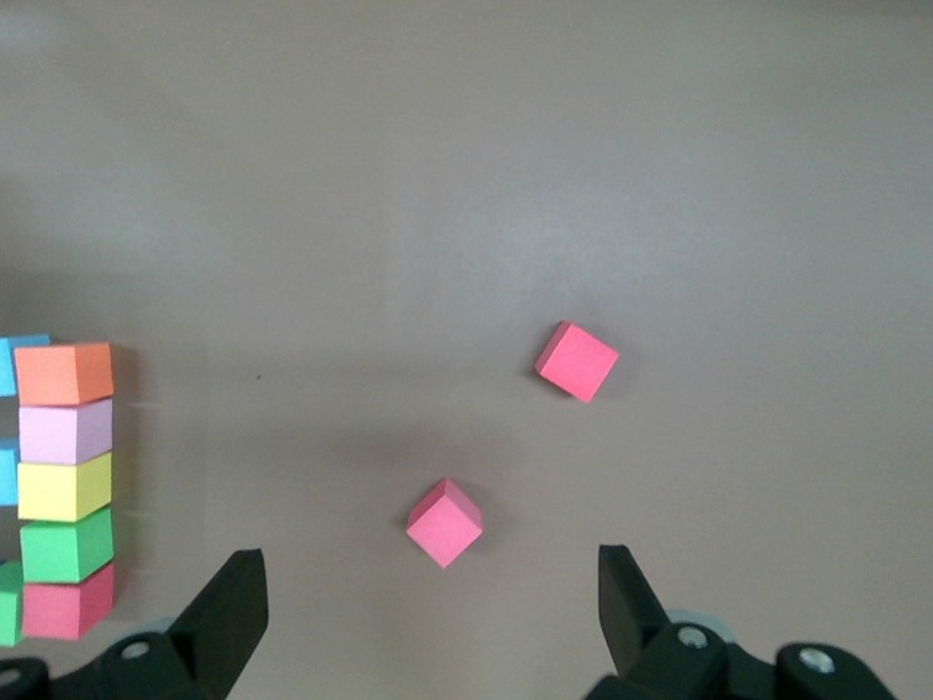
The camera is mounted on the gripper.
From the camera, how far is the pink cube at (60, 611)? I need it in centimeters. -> About 61.0 cm
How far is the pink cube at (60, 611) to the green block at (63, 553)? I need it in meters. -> About 0.067 m
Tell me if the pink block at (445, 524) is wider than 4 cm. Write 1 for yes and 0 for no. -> 1
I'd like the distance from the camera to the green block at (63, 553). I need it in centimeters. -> About 60.3 cm
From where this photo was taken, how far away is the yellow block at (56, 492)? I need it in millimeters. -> About 594 mm
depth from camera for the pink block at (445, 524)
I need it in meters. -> About 0.599 m
